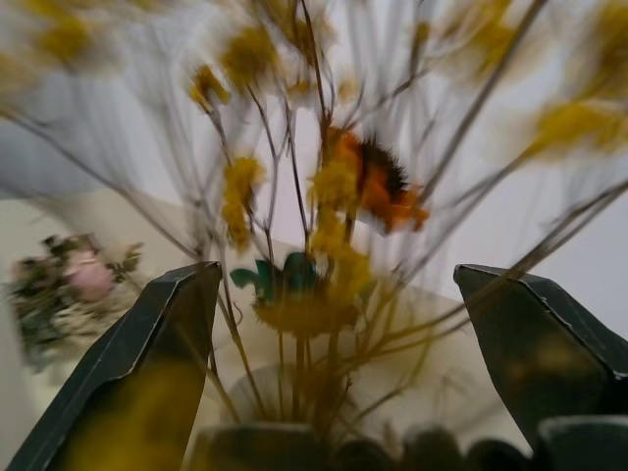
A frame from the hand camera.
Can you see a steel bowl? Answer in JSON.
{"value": false}

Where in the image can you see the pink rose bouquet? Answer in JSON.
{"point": [70, 283]}

